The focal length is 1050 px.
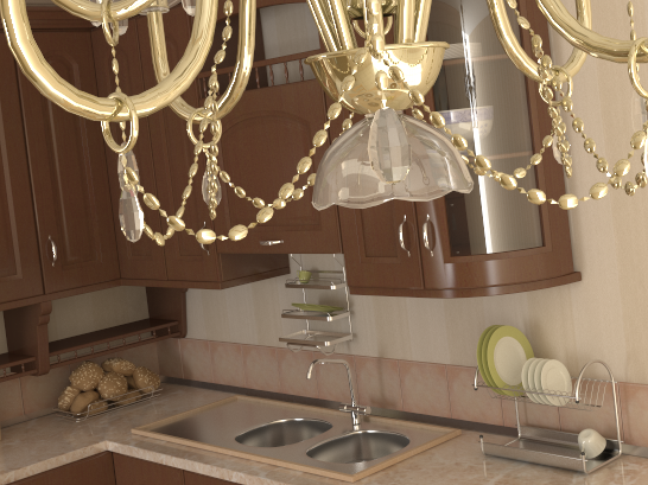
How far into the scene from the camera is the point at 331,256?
353 centimetres

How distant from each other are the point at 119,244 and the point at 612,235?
1930 mm

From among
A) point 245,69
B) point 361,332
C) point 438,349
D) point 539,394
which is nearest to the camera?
point 245,69

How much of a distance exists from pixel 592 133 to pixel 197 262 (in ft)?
4.80

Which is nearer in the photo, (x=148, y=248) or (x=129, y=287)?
(x=148, y=248)

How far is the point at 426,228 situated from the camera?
9.05 feet

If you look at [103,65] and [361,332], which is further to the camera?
[103,65]

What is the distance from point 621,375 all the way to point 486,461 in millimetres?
431

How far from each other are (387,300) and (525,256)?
74cm

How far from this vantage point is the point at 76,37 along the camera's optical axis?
150 inches

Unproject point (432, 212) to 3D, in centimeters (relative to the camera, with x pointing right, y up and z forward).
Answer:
(29, 8, 276)

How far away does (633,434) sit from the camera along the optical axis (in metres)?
2.76

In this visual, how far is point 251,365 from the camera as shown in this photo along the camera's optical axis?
3.94 metres

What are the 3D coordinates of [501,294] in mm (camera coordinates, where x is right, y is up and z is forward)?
(464, -136, 2741)

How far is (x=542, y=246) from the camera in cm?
275

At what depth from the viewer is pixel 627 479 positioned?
258cm

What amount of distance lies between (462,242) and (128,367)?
176cm

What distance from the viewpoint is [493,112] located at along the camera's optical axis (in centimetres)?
269

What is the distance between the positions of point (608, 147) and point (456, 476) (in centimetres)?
94

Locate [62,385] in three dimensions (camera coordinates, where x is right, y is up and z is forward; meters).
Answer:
(-0.99, -0.54, 4.12)

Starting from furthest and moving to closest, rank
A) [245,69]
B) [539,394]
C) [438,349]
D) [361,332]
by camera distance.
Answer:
[361,332] → [438,349] → [539,394] → [245,69]

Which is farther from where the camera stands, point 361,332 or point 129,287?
point 129,287

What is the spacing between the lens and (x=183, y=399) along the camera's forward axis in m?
4.03
